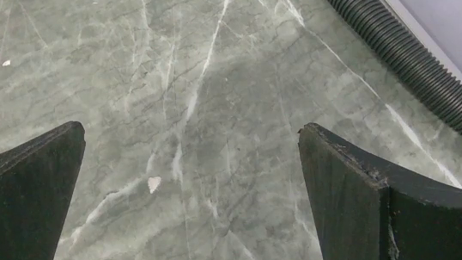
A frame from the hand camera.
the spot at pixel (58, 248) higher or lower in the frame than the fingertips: Lower.
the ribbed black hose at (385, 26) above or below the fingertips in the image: Above.
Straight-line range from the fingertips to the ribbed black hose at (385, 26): 0.167 meters.
